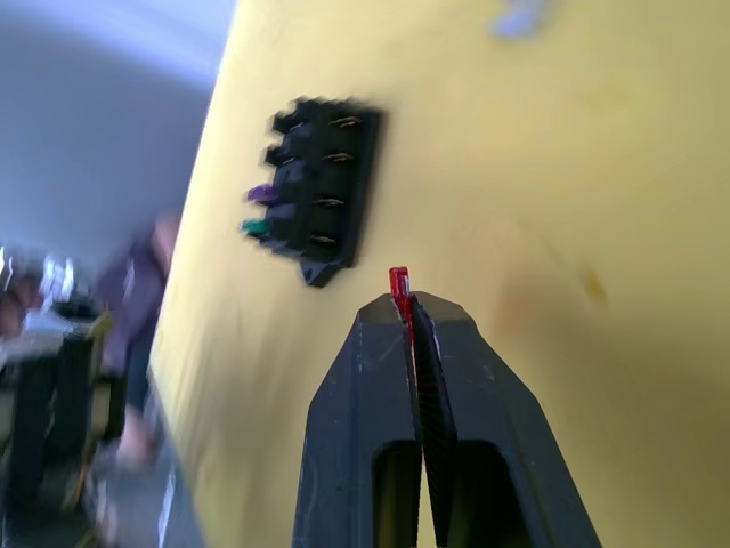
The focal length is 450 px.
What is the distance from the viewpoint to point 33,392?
0.618ft

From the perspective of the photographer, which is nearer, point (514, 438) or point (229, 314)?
point (514, 438)

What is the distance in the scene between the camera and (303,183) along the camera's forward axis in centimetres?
17.3

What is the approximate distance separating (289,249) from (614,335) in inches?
4.84

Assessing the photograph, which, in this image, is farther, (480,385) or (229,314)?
(229,314)

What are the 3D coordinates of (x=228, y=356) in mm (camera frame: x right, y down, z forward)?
(-84, 54, 279)

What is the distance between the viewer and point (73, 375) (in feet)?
0.640

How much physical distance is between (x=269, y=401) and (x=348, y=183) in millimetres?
111

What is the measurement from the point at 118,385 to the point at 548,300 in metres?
0.202

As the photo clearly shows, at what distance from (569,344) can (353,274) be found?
0.100 meters

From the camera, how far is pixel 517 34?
126mm

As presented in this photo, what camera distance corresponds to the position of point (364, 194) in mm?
177

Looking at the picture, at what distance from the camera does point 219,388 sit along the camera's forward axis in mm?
283

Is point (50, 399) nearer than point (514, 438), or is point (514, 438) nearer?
point (514, 438)

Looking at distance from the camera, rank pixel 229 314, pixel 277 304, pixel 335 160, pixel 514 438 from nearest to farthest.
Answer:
pixel 514 438
pixel 335 160
pixel 277 304
pixel 229 314

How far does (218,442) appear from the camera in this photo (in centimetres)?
26.4

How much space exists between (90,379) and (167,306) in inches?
12.07

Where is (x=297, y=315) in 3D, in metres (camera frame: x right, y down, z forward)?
(-0.031, 0.021, 0.210)

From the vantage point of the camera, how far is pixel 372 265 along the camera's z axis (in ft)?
0.555

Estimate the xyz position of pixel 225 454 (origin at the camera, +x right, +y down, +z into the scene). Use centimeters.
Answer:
(-7.8, 10.3, 25.0)

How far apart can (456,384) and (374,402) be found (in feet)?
0.043

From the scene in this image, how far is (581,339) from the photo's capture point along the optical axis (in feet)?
0.300

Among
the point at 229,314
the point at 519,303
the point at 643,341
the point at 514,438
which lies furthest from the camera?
the point at 229,314
